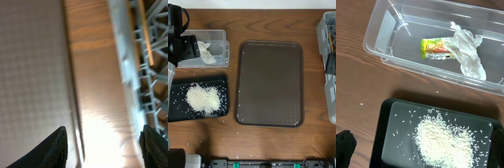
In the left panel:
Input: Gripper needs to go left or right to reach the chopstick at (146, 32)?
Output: Right, as far as I can tell.
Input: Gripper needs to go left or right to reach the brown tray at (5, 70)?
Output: Left, as far as I can tell.
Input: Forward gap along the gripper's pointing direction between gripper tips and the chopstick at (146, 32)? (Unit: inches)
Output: The chopstick at (146, 32): 8 in.
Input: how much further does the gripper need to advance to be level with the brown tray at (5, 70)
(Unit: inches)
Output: 8 in or so.
